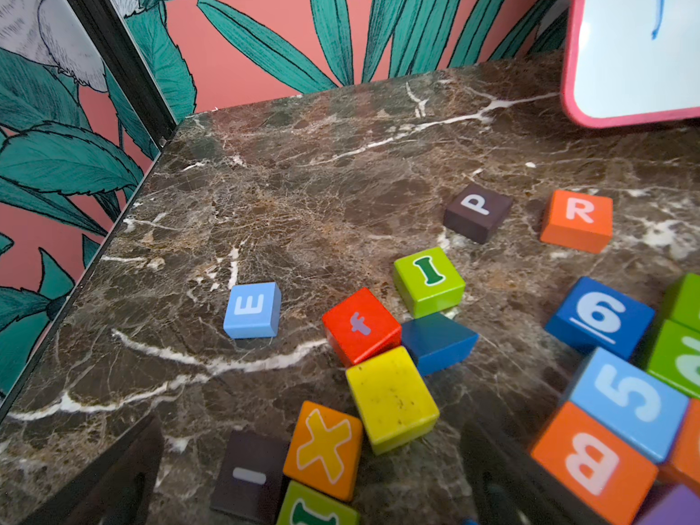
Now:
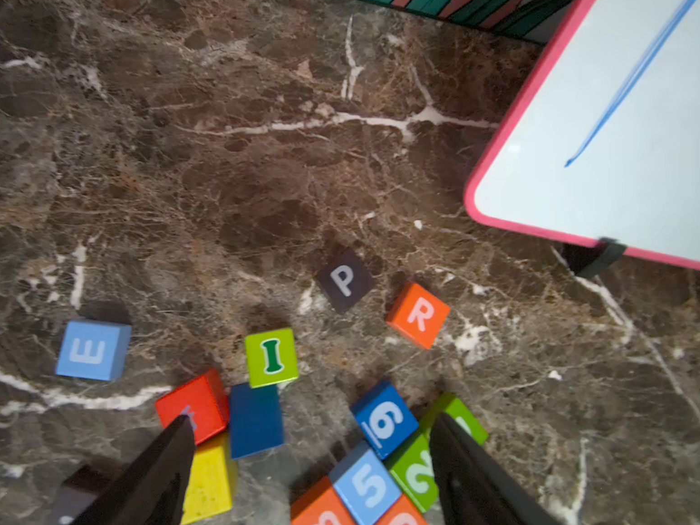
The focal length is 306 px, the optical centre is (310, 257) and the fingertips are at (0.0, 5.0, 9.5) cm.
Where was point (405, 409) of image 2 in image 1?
[621, 296]
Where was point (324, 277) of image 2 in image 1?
[456, 207]
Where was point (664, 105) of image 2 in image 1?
out of view
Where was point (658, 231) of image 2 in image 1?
out of view
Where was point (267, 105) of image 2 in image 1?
[360, 137]
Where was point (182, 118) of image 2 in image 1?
[299, 160]
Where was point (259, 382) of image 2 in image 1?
[422, 304]
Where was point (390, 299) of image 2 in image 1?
[535, 222]
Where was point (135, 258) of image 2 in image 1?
[277, 247]
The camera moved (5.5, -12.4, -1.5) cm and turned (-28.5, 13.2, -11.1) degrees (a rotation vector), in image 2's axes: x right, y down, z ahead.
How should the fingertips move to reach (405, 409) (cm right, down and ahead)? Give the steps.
Same point in image 1: (621, 296)
Lens distortion: small
Corrected for the turn = (621, 296) rotated by (28.5, -13.2, 11.1) degrees = (510, 192)
Disparity in y = 192 - 409 = -217 px
Pixels from centre = 192 - 257 = -65 px
Depth = (focal length · move down - pixels from centre · move ahead) / disparity = (306 · (-12.4) - (-65) · (-1.5)) / (-217) = (-3794.4 - 97.5) / (-217) = -3891.9 / (-217) = 17.9 cm
Right of the camera ≈ 5.6 cm
Down from the camera ≈ 8.3 cm
Offset = (right, down, depth) - fingertips = (5.6, 8.3, 17.9) - (0.0, 5.0, 9.5) = (5.6, 3.3, 8.4) cm
If I closed now, would that point be between the fingertips? no
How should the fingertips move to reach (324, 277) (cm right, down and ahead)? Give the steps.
Same point in image 1: (456, 207)
Lens distortion: small
Corrected for the turn = (456, 207) rotated by (28.5, -13.2, 11.1) degrees = (419, 64)
Disparity in y = 64 - 277 = -213 px
Pixels from centre = 64 - 257 = -193 px
Depth = (focal length · move down - pixels from centre · move ahead) / disparity = (306 · (-12.4) - (-193) · (-1.5)) / (-213) = (-3794.4 - 289.5) / (-213) = -4083.9 / (-213) = 19.2 cm
Right of the camera = (x - centre x) · depth / focal length = (324 - 310) · 19.2 / 306 = 0.9 cm
Down from the camera = (y - centre y) · depth / focal length = (277 - 257) · 19.2 / 306 = 1.3 cm
Offset = (right, down, depth) - fingertips = (0.9, 1.3, 19.2) - (0.0, 5.0, 9.5) = (0.9, -3.7, 9.7) cm
If I closed now, would that point be between the fingertips? no
